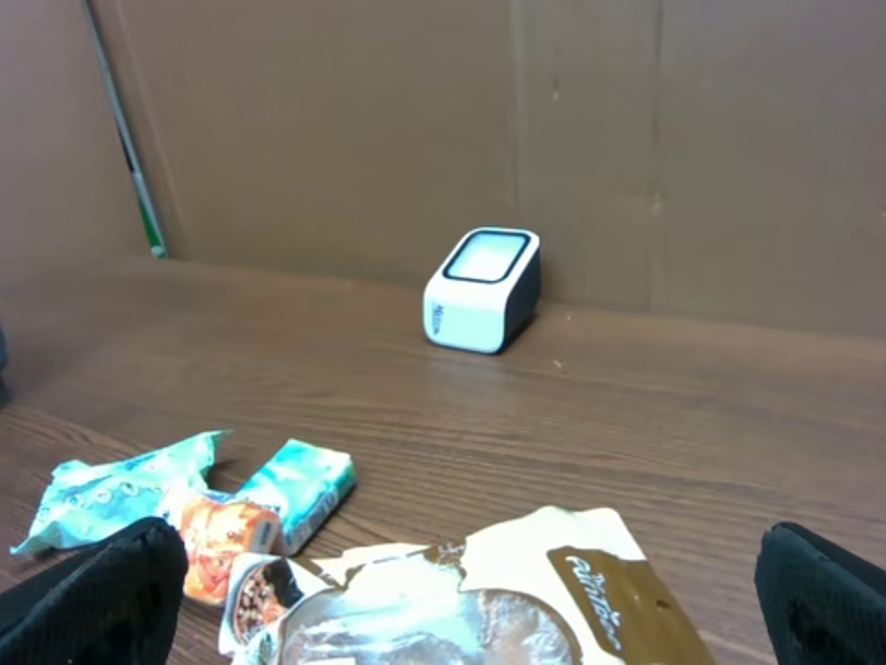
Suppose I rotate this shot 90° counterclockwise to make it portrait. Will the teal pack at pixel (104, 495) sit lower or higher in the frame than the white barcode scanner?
Lower.

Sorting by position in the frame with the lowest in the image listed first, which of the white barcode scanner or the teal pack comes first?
The teal pack.

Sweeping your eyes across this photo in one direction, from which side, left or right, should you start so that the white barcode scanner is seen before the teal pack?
Right.

